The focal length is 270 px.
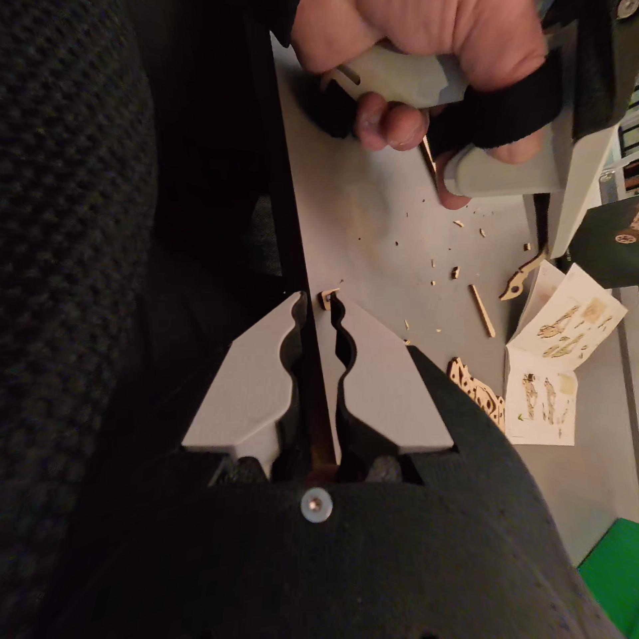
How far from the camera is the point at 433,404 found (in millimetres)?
74

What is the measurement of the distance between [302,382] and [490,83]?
0.160 m

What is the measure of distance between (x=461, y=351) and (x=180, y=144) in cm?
23.6

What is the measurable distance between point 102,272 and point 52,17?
0.061 metres

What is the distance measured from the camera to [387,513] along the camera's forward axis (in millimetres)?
48

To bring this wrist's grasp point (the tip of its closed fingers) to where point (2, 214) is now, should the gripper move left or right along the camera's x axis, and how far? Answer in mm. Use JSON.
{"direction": "left", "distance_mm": 60}

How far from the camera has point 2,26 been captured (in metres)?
0.056

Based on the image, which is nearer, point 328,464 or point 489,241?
point 328,464

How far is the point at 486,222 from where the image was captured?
25.5cm

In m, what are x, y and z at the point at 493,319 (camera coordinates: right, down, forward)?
(0.162, 0.000, 0.249)

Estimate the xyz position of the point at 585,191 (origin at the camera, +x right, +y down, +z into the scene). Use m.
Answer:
(0.125, -0.060, 0.126)

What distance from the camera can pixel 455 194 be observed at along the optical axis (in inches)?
5.94

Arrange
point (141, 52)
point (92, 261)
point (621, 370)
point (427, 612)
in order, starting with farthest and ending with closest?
point (621, 370), point (141, 52), point (92, 261), point (427, 612)

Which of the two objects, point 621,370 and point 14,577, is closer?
point 14,577

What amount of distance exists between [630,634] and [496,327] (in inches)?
10.99

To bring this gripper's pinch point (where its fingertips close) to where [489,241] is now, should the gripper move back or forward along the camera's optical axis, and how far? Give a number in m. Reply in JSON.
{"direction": "forward", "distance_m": 0.103}

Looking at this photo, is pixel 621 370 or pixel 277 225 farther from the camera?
pixel 621 370

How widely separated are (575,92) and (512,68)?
0.099ft

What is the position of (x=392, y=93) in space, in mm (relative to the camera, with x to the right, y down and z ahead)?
(36, -111, 132)

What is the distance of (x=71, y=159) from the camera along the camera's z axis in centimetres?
6.0

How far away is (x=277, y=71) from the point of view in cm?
14.9

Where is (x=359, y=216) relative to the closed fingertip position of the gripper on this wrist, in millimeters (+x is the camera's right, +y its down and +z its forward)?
(25, -52, 21)

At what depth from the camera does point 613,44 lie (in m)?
0.094

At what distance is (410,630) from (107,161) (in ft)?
0.354

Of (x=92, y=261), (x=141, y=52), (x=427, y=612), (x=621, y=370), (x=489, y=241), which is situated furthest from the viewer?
(x=621, y=370)

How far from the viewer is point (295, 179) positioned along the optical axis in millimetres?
151

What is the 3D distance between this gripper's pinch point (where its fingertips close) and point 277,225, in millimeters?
47
